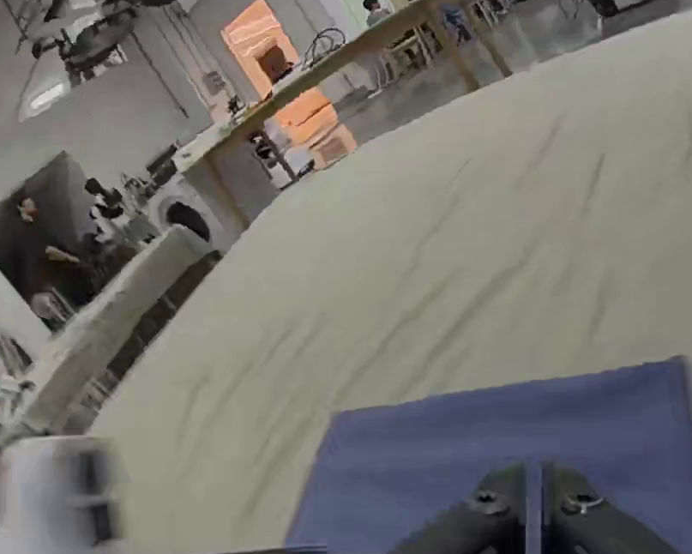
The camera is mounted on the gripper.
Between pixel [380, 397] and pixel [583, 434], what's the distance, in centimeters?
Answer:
18.6 cm
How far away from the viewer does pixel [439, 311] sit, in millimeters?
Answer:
408 mm
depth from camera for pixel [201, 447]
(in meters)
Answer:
0.533 m
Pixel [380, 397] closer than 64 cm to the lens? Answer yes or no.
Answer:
yes
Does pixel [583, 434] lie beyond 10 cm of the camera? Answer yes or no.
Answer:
yes
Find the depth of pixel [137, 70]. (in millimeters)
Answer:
7451 mm
